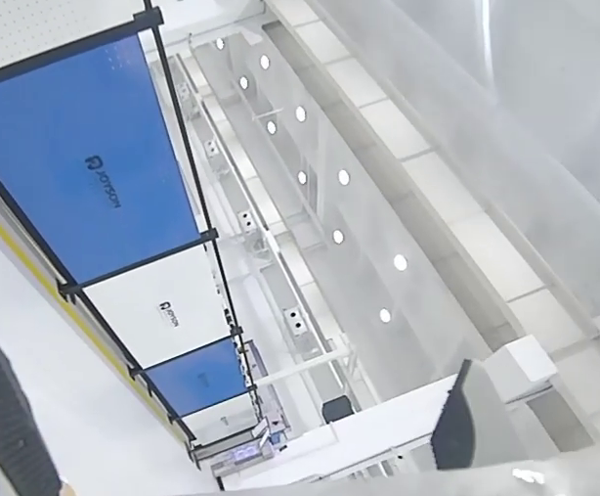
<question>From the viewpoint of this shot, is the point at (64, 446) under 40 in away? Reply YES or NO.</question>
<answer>NO</answer>
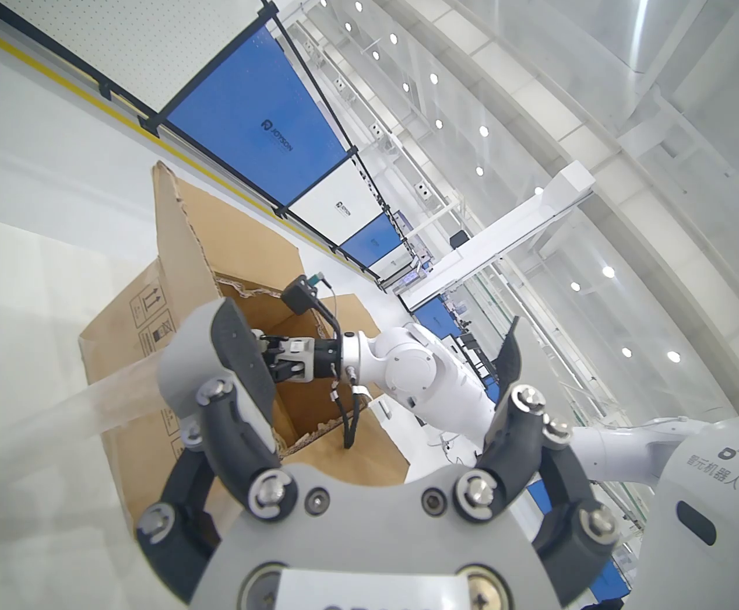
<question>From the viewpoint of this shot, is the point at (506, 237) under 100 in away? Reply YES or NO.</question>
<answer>NO</answer>
